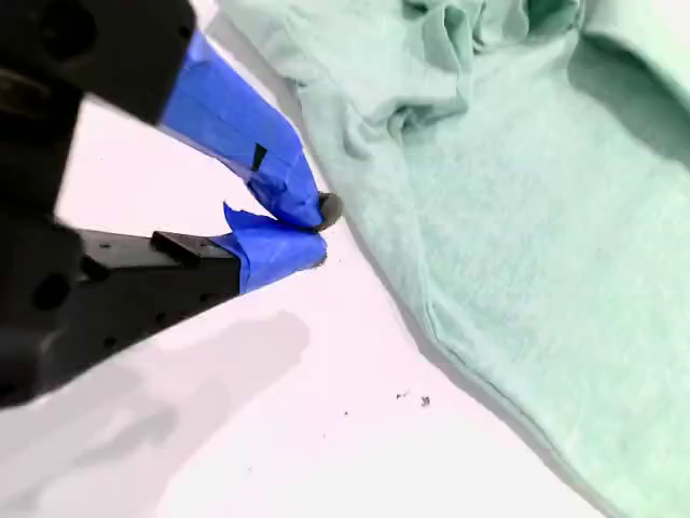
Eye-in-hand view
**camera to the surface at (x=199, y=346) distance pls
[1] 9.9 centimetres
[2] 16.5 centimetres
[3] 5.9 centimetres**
2

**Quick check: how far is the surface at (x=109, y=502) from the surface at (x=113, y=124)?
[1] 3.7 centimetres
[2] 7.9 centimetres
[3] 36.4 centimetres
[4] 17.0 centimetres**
4

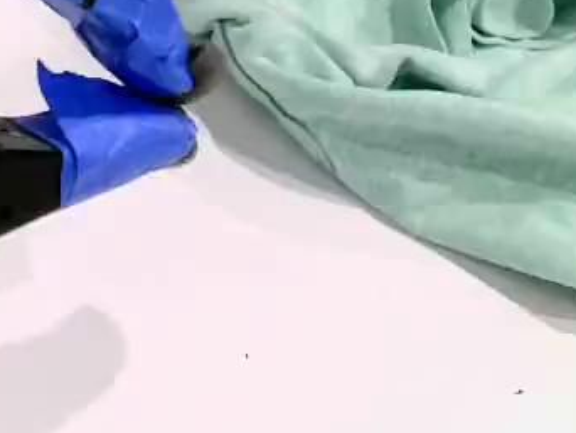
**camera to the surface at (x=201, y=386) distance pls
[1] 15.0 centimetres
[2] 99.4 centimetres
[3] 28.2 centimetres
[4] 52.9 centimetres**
1

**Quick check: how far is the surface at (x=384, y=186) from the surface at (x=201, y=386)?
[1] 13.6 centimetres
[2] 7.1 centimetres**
2

